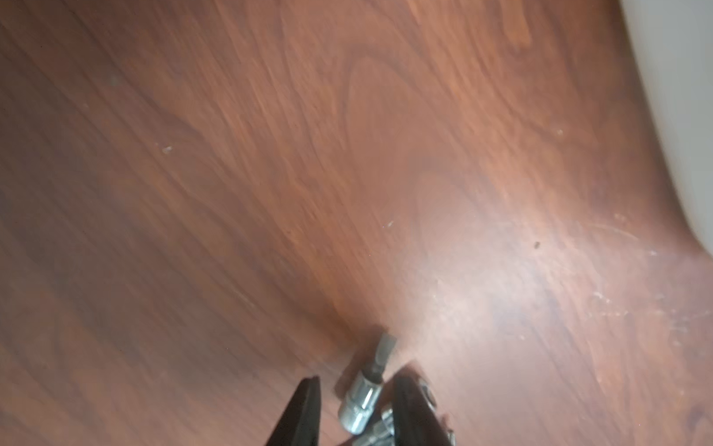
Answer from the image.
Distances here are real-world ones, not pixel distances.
How far from the spot at (520, 16) is the spot at (285, 425)?
=> Around 125 mm.
Which object, the spot at (385, 251) or the spot at (285, 425), has more distance to the camera?
=> The spot at (385, 251).
For this image, determine the depth of the spot at (394, 87).
=> Around 93 mm.
Is the spot at (632, 352) nearer to the camera than the spot at (473, 111), or the other way round?
=> The spot at (473, 111).
Find the distance between the spot at (520, 16) and the camera.
=> Around 89 mm.
Tell me the distance between the spot at (440, 74) and the spot at (632, 352).
=> Around 123 mm.
depth from camera for the spot at (440, 74)
=> Around 92 mm.
I'm wondering how far the spot at (385, 251) is from the spot at (473, 111).
=> Around 52 mm.
